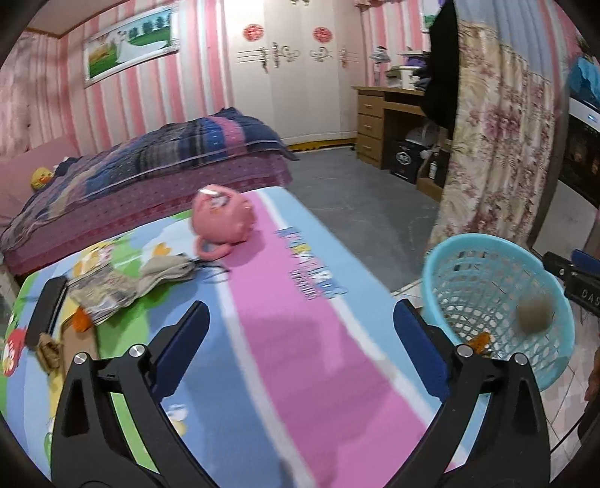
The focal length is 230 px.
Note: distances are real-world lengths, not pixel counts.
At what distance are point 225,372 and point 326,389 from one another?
0.087m

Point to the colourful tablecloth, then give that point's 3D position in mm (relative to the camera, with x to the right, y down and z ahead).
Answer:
[300, 357], at (1, 102, 182)

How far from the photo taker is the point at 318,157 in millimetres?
2235

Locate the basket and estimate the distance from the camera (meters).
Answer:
(461, 244), 0.272 meters

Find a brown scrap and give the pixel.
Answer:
[49,349]

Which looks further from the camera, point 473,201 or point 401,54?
point 401,54

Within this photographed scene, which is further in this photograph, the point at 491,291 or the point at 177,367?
the point at 491,291

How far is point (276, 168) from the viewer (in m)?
1.010

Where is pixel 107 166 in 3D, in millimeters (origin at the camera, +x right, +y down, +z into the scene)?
(-988, -371, 839)

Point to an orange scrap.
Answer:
(81, 321)

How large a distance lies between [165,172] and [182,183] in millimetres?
97

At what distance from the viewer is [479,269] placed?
0.287 meters

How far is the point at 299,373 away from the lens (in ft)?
0.557

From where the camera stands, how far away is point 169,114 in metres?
2.174

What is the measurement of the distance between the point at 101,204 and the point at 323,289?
3.665ft

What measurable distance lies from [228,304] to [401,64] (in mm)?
2328

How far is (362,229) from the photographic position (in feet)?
3.892

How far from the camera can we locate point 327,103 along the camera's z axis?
2.252m

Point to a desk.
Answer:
(386, 120)

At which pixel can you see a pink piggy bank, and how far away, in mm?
(223, 222), 280 mm

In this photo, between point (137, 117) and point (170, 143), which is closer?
point (170, 143)

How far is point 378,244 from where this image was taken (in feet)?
3.554

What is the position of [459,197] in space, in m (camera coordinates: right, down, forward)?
(0.506, -0.130, 0.599)
